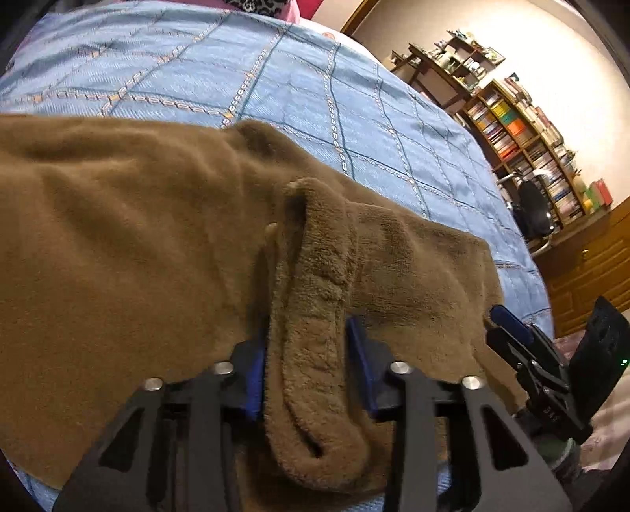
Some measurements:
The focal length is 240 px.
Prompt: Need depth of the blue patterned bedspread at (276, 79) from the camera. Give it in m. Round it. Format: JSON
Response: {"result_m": 0.28}

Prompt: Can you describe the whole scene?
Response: A soft brown cloth is spread over a bed with a blue cover, and a pair of black gripper jaws is positioned around a raised fold in it. Another dark gripper-like device is visible at the right. In the background there are full shelves, a dark chair and a pale wall.

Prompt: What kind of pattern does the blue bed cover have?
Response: Denim-like patchwork with stitched seam lines

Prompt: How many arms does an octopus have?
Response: An octopus has eight arms.

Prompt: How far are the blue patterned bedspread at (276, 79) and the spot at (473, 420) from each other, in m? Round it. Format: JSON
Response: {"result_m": 0.40}

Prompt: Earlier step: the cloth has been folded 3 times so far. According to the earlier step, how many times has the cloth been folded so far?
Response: The cloth has been folded 3 times so far.

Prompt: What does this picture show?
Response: A gripper's two dark jaws are around a bunched-up fold of brown fabric lying on a bed.

